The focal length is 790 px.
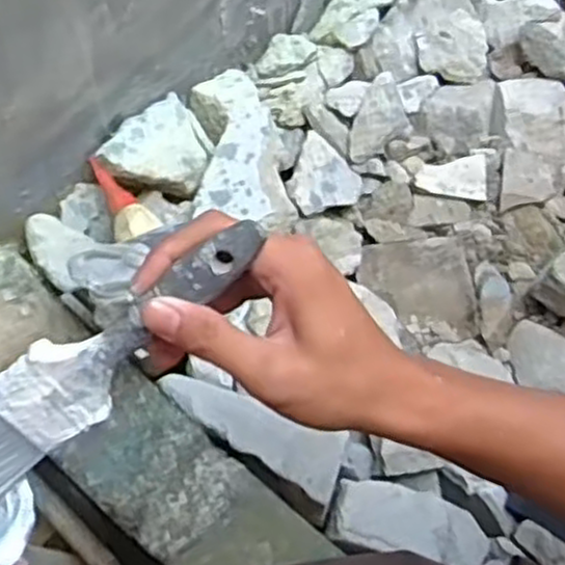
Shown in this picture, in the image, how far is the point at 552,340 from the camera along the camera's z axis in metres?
0.79

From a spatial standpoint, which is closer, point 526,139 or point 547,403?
point 547,403

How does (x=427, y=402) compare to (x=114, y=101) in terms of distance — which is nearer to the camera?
(x=427, y=402)

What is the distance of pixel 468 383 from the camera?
417mm

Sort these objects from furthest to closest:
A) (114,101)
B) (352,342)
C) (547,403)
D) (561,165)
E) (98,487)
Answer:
(561,165) → (114,101) → (98,487) → (547,403) → (352,342)

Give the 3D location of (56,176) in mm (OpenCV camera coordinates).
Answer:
(-228, -109, 805)

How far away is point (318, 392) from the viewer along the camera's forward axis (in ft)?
1.24

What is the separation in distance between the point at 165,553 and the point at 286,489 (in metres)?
0.12

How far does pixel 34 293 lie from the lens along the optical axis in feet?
2.50

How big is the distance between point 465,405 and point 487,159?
21.16 inches

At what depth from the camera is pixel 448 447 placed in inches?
16.15

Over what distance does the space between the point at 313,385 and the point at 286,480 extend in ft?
1.18

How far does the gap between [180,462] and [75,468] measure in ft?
0.29

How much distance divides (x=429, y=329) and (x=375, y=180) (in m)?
0.18

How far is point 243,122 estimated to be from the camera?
0.85 meters

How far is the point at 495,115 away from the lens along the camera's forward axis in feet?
3.06

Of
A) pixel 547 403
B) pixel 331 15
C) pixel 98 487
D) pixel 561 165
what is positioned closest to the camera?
pixel 547 403

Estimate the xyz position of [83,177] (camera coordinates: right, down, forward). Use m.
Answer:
(-0.207, -0.111, 0.829)

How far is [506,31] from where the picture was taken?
98.0cm

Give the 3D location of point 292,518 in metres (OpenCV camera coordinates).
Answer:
(0.010, 0.206, 0.706)

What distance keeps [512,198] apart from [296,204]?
0.823ft

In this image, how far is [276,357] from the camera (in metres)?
0.37
